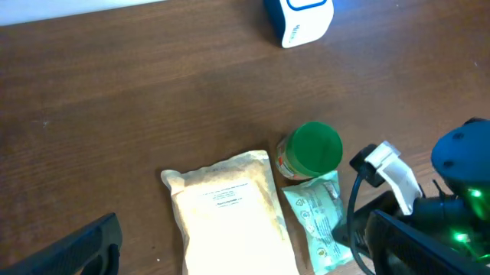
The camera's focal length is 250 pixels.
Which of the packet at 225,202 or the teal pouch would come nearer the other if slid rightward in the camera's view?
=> the packet
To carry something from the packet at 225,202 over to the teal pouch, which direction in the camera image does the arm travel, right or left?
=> right
